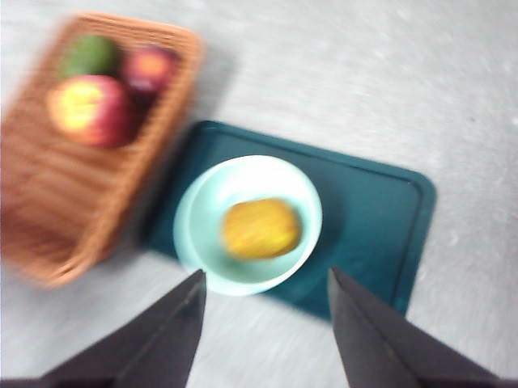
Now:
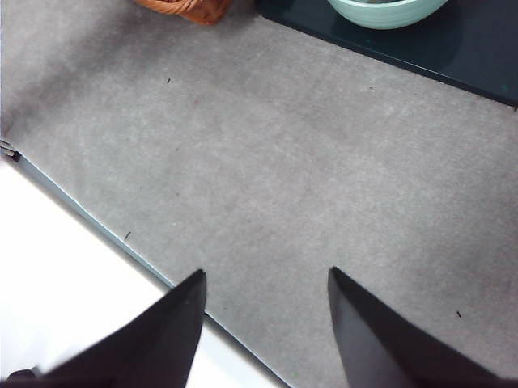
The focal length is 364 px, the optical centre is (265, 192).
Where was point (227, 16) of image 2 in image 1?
[118, 252]
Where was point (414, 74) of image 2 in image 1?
[290, 314]
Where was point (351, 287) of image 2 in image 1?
on the gripper
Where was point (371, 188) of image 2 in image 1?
out of view
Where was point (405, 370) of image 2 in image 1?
on the gripper
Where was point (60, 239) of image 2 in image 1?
out of view
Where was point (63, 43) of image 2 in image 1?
out of view
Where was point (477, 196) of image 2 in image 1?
out of view
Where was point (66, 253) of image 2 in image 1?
out of view
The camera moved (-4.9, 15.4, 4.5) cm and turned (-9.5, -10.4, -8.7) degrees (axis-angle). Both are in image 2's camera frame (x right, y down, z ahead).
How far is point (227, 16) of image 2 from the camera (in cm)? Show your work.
Match in image 1: (118, 252)
Lens distortion: small
With the camera's turn undone = (118, 252) rotated by (9.5, 10.4, 8.7) degrees = (189, 173)
Disparity in y = 173 - 16 = 157 px
Pixels from centre = 173 - 192 = -19 px
Depth = (focal length · move down - pixels from centre · move ahead) / disparity = (364 · 15.4 - (-19) · 4.5) / 157 = (5605.6 - (-85.5)) / 157 = 5691.1 / 157 = 36.2 cm
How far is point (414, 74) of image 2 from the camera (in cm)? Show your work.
Match in image 1: (290, 314)
Lens distortion: small
With the camera's turn undone = (290, 314) rotated by (9.5, 10.4, 8.7) degrees = (341, 259)
Disparity in y = 259 - 74 = 185 px
Pixels from centre = 259 - 192 = 67 px
Depth = (focal length · move down - pixels from centre · move ahead) / disparity = (364 · 15.4 - 67 · 4.5) / 185 = (5605.6 - 301.5) / 185 = 5304.1 / 185 = 28.7 cm
